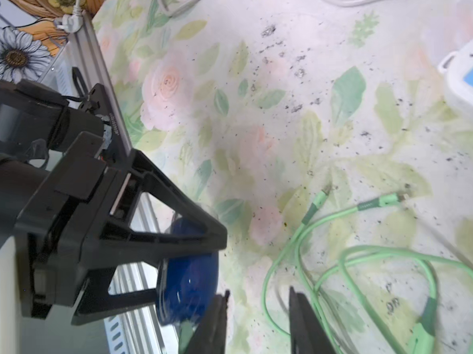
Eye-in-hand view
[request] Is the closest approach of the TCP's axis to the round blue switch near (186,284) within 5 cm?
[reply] no
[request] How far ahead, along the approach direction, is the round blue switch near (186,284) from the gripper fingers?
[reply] 52 mm in the pointing direction.
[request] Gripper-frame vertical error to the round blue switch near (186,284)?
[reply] You'd move 55 mm down.
